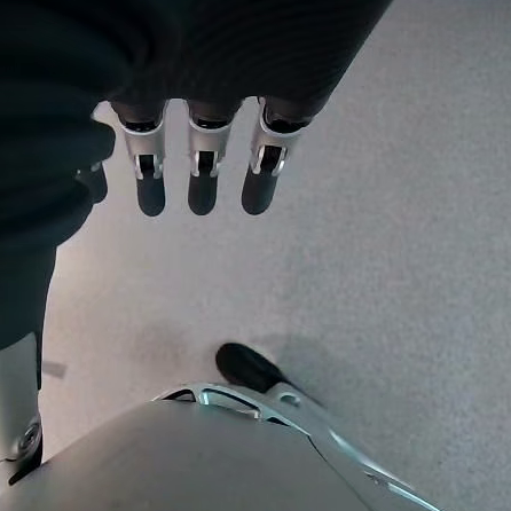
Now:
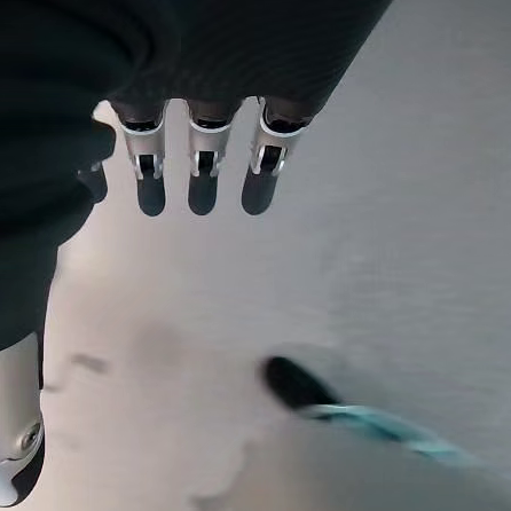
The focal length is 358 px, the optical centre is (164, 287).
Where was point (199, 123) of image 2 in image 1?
on the gripper
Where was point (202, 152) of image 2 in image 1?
on the gripper
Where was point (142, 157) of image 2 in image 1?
on the gripper
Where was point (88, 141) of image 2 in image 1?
on the gripper
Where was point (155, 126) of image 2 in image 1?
on the gripper
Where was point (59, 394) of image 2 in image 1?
hidden
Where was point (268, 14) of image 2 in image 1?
on the gripper
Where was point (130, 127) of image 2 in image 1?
on the gripper
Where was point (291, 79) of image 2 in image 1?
on the gripper
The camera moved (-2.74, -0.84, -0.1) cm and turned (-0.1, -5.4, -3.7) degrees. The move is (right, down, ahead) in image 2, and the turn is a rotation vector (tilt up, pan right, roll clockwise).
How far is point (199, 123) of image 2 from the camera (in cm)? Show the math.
In image 1: it moves with the camera, so can't triangulate
Estimated depth ≈ 15.8 cm
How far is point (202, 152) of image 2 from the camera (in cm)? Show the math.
In image 1: it moves with the camera, so can't triangulate
Estimated depth ≈ 17.5 cm
